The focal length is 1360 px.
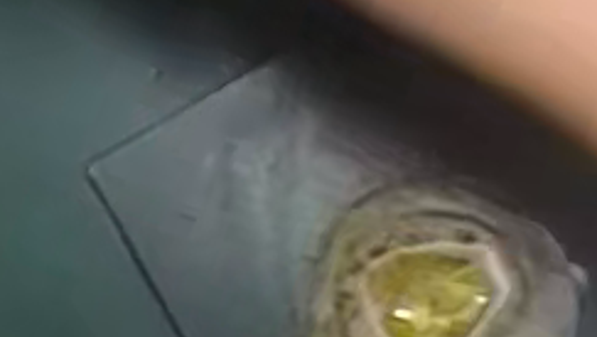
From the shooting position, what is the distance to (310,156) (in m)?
0.219

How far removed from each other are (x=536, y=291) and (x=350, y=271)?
0.029 m

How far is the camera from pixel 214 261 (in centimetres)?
22.0

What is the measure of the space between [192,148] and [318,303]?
3.4 centimetres

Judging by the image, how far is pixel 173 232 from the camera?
0.221 meters

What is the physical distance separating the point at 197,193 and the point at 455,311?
47 millimetres

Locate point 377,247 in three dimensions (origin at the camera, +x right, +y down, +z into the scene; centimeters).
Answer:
(1.2, 1.2, 20.3)

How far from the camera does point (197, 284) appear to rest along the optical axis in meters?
0.220

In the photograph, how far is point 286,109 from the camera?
0.725 feet

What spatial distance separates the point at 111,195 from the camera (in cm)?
22.4

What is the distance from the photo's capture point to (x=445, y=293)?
0.668 ft

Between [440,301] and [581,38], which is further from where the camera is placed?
[440,301]

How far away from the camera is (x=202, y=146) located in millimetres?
224

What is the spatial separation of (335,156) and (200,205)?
0.077ft

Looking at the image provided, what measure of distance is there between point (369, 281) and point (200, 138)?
0.040 m

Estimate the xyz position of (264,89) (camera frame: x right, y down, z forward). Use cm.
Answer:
(-0.6, -1.3, 22.3)

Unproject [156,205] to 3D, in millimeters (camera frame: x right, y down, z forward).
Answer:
(-23, 6, 222)

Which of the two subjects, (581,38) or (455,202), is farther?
(455,202)

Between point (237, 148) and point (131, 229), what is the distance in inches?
0.85

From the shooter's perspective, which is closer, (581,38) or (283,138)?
(581,38)

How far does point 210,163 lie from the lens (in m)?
0.223
